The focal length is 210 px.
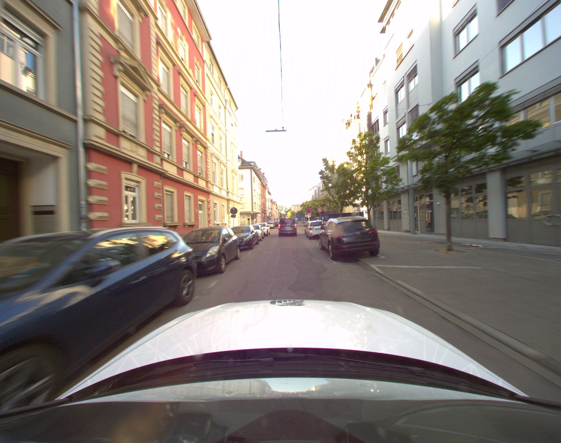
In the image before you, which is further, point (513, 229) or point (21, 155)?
point (513, 229)

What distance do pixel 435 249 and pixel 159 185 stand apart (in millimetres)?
12812

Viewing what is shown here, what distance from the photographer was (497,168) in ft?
32.6

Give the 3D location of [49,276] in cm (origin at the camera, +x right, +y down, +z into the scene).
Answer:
(-242, 57, 216)

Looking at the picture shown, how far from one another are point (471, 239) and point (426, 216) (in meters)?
7.60

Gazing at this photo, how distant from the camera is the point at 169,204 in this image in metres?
12.1

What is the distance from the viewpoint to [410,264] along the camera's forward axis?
6677 mm

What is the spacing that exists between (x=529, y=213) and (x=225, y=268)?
41.4 feet

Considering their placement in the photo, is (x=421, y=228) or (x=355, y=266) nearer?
(x=355, y=266)

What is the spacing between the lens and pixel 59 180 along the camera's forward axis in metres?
6.10

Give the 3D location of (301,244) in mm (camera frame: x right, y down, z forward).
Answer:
(1087, 1569, 13673)

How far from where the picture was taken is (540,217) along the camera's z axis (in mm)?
8497

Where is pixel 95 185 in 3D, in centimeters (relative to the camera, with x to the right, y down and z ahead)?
(-628, -113, 697)

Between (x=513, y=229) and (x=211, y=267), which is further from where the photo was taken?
(x=513, y=229)

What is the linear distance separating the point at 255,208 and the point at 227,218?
23.4 m

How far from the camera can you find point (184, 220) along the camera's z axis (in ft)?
45.5

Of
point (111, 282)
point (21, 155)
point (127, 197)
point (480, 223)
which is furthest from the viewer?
point (480, 223)

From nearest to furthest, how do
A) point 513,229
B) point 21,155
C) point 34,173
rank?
point 21,155 → point 34,173 → point 513,229

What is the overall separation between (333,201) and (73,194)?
21.4 metres

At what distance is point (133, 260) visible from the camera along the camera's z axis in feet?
10.1

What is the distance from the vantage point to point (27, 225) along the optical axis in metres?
6.01

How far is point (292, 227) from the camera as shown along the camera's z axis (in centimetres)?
2055

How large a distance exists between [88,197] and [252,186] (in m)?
36.2
